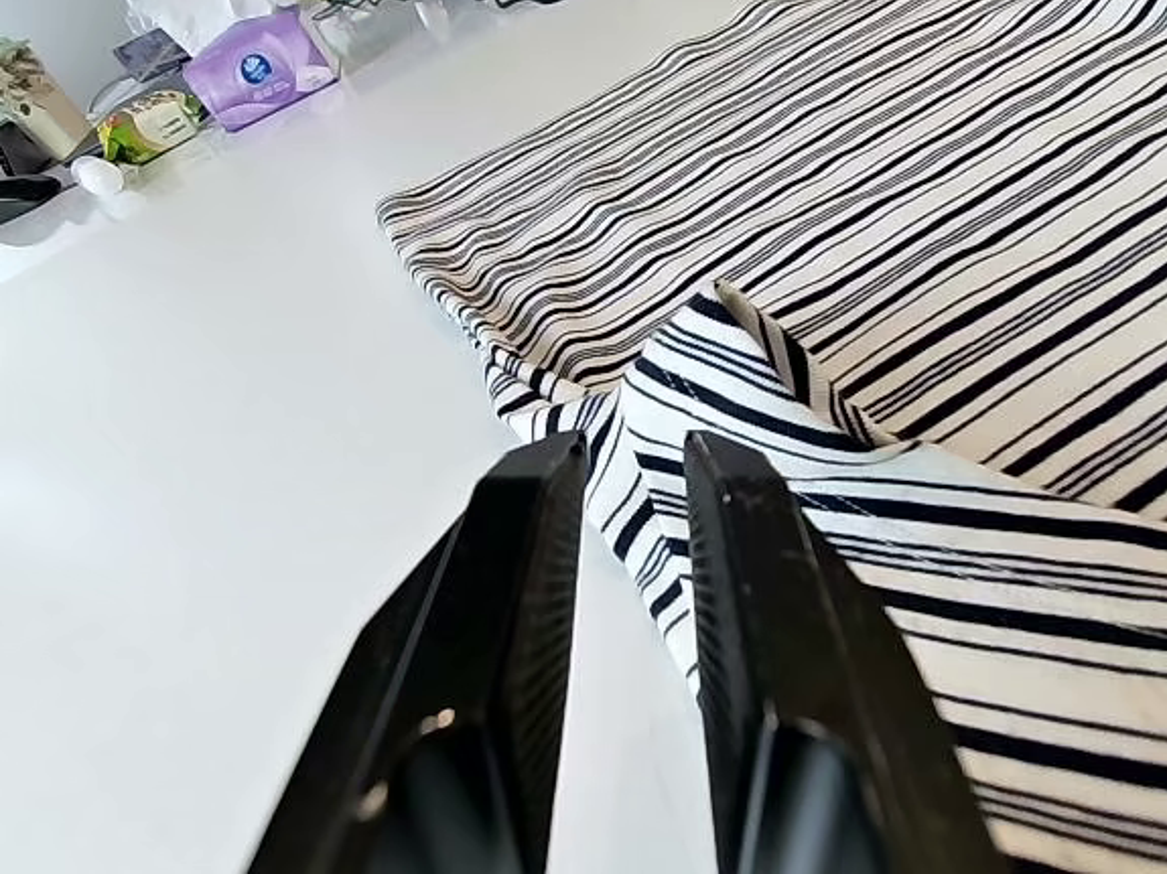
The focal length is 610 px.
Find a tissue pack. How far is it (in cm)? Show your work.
Location: (264, 63)
Edges: (200, 97), (311, 38)
Size in the image = sqrt((311 - 200)^2 + (97 - 38)^2) = 126 px
Physical size: about 11.2 cm
Distance = focal length * physical size / size in the image = 610 * 11.2 / 126 = 54.2 cm
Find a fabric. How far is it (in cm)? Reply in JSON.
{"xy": [981, 189], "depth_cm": 20.3}
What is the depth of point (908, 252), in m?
0.192
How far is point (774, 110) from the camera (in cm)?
28.0
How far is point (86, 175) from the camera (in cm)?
55.4
